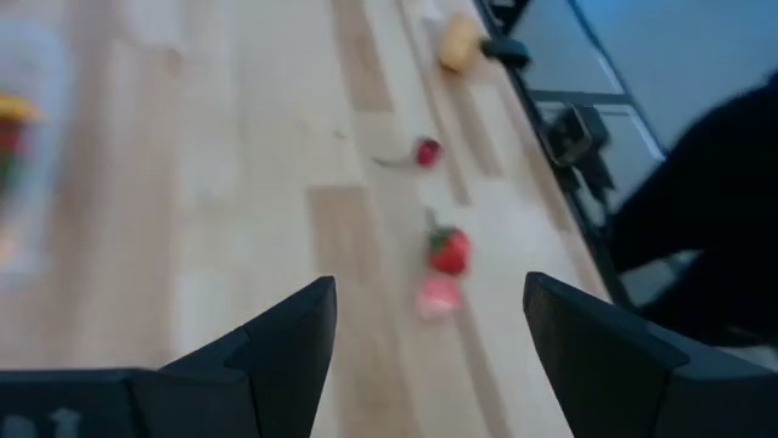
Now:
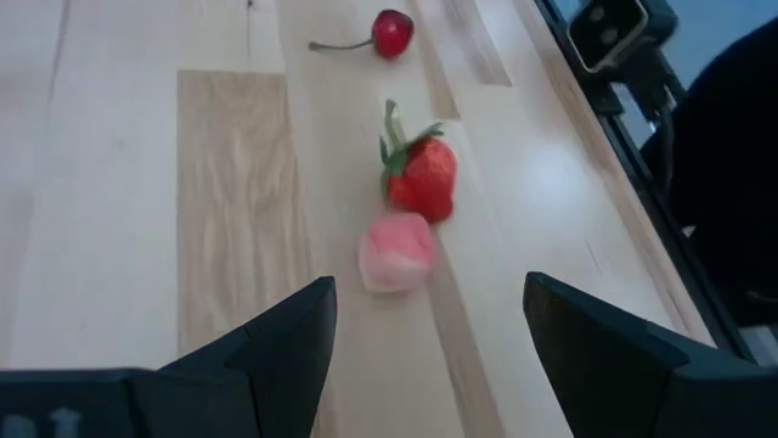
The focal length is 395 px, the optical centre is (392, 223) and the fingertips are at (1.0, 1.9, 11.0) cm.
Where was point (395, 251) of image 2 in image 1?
[434, 295]
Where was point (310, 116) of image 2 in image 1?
[382, 212]
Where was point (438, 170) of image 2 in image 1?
[458, 250]
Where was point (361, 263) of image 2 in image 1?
[416, 304]
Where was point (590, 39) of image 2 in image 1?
[557, 142]
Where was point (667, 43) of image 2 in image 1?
[603, 148]
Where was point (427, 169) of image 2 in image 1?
[453, 251]
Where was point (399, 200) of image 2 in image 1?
[437, 266]
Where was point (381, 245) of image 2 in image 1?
[426, 292]
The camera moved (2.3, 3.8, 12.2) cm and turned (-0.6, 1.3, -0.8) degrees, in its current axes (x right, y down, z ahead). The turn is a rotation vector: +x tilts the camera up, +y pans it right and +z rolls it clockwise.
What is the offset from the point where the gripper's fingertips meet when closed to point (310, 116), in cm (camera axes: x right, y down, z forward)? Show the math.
In image 1: (382, 212)
Lens distortion: small
Corrected for the turn = (382, 212) rotated by (0.6, -1.3, 0.8) degrees = (373, 208)
Parallax in y = 208 - 116 = 92 px
Pixels from centre = 208 - 223 = -15 px
Depth = (focal length * move down - pixels from centre * move ahead) / parallax = (395 * 3.8 - (-15) * 12.2) / 92 = (1501 - (-183)) / 92 = 1684 / 92 = 18.3 cm
Right of the camera = (x - centre x) * depth / focal length = (310 - 392) * 18.3 / 395 = -3.8 cm
Down from the camera = (y - centre y) * depth / focal length = (116 - 223) * 18.3 / 395 = -5.0 cm
Offset = (right, down, depth) - fingertips = (-3.8, -5.0, 18.3) - (1.0, 1.9, 11.0) = (-4.8, -6.9, 7.3) cm
Would closing now pinch that exact spot? no
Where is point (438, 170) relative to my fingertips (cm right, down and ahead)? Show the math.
In image 1: (458, 250)
Lens distortion: small
Corrected for the turn = (458, 250) rotated by (0.6, -1.3, 0.8) degrees = (448, 247)
Parallax in y = 247 - 170 = 77 px
Pixels from centre = 247 - 223 = 24 px
Depth = (focal length * move down - pixels from centre * move ahead) / parallax = (395 * 3.8 - 24 * 12.2) / 77 = (1501 - 292.8) / 77 = 1208.2 / 77 = 15.7 cm
Right of the camera = (x - centre x) * depth / focal length = (438 - 392) * 15.7 / 395 = 1.8 cm
Down from the camera = (y - centre y) * depth / focal length = (170 - 223) * 15.7 / 395 = -2.1 cm
Offset = (right, down, depth) - fingertips = (1.8, -2.1, 15.7) - (1.0, 1.9, 11.0) = (0.8, -4.0, 4.7) cm
Would closing now pinch that exact spot? no
